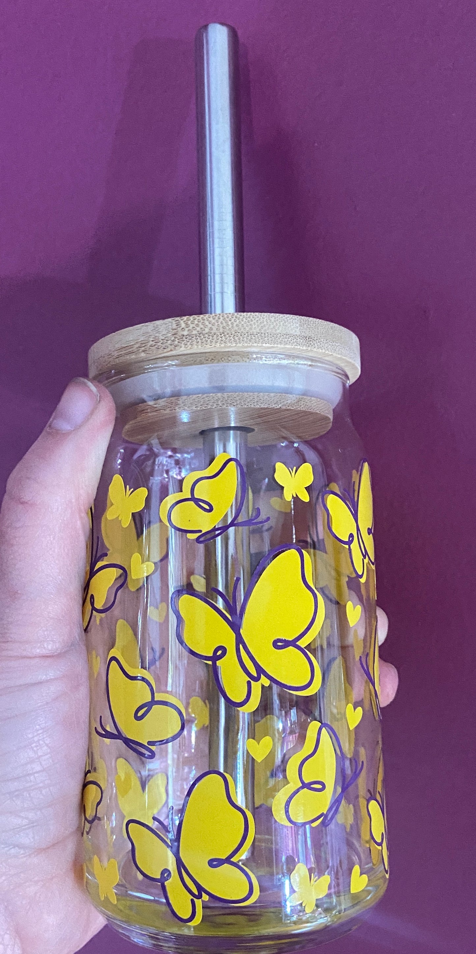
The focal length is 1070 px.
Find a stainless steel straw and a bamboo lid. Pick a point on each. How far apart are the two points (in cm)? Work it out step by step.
Stainless steel straw: pixel (224, 298), depth ≈ 28.9 cm
Bamboo lid: pixel (227, 340), depth ≈ 25.5 cm
Gap in the image plane ≈ 1.6 cm
Depth gap = 28.9 − 25.5 = 3.4 cm
Straight-line distance = √(gap in the image plane² + depth gap²) = √(1.6² + 3.4²) = 3.8 cm
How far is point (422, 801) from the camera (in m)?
0.311
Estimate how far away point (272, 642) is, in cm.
25.6
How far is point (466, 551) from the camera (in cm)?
30.3
